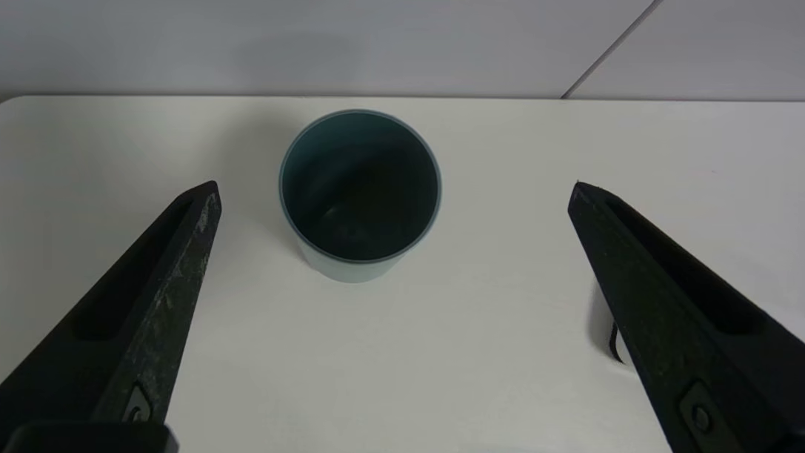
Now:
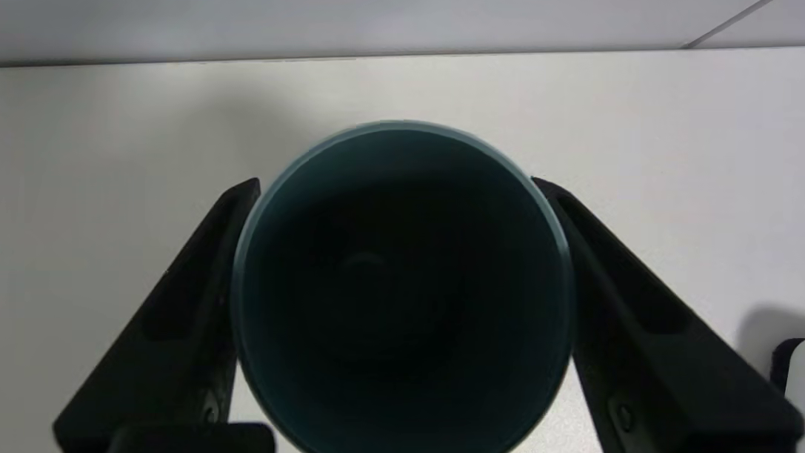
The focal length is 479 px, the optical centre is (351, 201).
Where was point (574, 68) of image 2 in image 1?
[488, 108]
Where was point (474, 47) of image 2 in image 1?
[423, 93]
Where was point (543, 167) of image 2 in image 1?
[466, 168]
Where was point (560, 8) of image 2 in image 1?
[469, 68]
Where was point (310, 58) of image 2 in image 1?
[318, 96]
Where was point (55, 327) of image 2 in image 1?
hidden
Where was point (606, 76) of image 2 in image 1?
[509, 113]
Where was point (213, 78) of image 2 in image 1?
[256, 106]
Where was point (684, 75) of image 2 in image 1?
[560, 115]
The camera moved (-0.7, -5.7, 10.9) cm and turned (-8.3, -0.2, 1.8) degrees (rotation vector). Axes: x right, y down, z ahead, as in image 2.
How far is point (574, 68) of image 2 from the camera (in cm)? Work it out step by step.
In image 1: (488, 108)
Lens distortion: small
With the camera's turn undone = (488, 108) rotated by (8.3, 0.2, -1.8) degrees = (491, 29)
Parallax in x = 491 - 574 = -83 px
Pixels from centre = 491 - 351 = 140 px
Depth = (focal length * move right - pixels from centre * move ahead) / parallax = (479 * (-0.7) - 140 * 10.9) / (-83) = (-335.3 - 1526) / (-83) = -1861.3 / (-83) = 22.4 cm
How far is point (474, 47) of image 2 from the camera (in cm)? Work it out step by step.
In image 1: (423, 93)
Lens distortion: small
With the camera's turn undone = (423, 93) rotated by (8.3, 0.2, -1.8) degrees = (423, 15)
Parallax in x = 423 - 474 = -51 px
Pixels from centre = 423 - 351 = 72 px
Depth = (focal length * move right - pixels from centre * move ahead) / parallax = (479 * (-0.7) - 72 * 10.9) / (-51) = (-335.3 - 784.8) / (-51) = -1120.1 / (-51) = 22.0 cm
